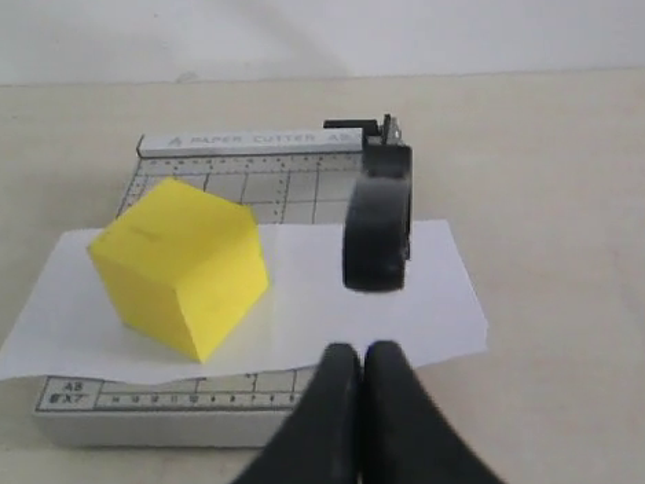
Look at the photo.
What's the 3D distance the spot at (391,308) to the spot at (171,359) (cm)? 12.2 centimetres
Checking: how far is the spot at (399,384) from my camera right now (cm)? 10.1 centimetres
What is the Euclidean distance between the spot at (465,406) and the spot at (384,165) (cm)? 18.5 centimetres
